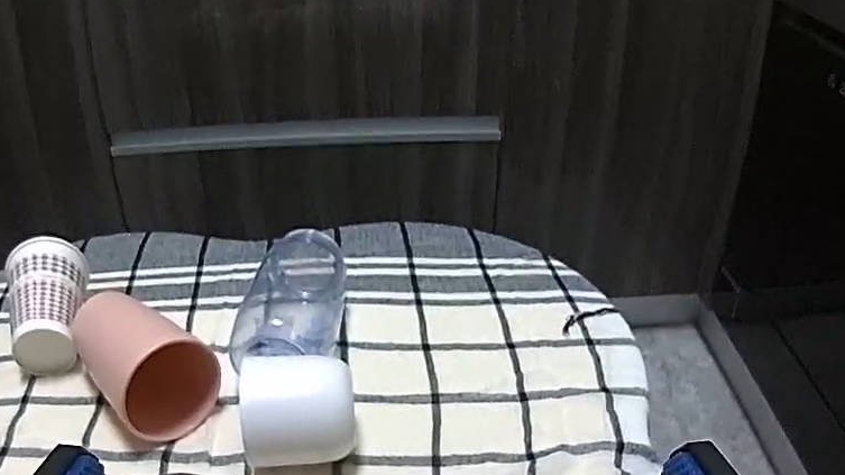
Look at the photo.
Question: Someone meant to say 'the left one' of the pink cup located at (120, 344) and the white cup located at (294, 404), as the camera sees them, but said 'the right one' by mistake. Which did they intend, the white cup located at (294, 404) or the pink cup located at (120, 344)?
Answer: the pink cup

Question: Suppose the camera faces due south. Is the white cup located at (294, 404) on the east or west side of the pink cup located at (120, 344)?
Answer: west

